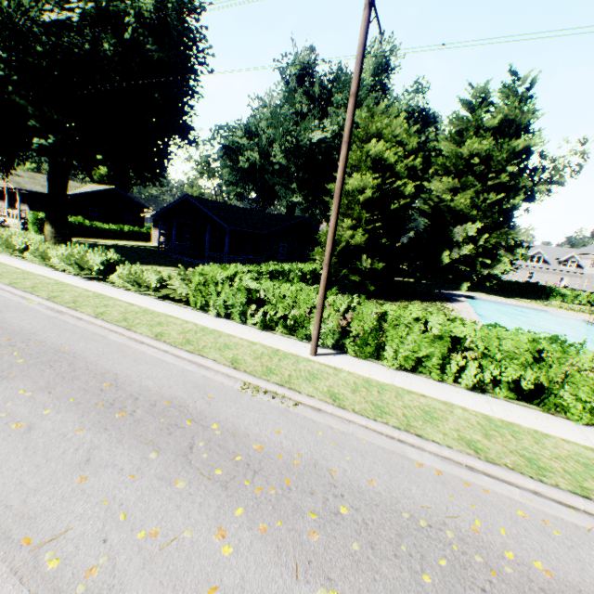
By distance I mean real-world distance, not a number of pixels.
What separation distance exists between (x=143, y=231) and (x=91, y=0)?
2900 centimetres

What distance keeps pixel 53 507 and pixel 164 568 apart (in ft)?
5.09

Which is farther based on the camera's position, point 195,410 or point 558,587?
point 195,410

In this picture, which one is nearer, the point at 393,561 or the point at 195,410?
the point at 393,561

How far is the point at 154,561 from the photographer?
297cm

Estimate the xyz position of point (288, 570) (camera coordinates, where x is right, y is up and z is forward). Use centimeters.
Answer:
(-9, -282, 307)

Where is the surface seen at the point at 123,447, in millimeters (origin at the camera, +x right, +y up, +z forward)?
(-2548, -2220, 4371)

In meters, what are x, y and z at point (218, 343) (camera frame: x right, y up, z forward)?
(-2.25, -1.35, 8.54)

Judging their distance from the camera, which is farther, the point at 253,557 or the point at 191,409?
the point at 191,409

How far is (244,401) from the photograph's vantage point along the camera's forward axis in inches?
238

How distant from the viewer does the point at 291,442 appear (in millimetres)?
5023

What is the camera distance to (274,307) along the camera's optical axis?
33.0 feet

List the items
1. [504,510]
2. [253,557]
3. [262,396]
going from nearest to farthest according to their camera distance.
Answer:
[253,557] → [504,510] → [262,396]

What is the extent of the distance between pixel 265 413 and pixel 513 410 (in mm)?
5911

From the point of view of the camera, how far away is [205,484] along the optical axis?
396cm

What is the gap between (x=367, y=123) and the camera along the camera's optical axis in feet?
60.9

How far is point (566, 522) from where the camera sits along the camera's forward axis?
418 centimetres

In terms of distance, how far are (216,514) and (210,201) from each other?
27589mm

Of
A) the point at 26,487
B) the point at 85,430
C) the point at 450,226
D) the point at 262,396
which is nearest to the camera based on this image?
the point at 26,487

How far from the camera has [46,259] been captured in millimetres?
16266

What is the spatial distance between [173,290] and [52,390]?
7.84 meters

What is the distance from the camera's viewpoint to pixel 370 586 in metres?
3.04

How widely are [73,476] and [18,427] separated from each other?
1.54 metres
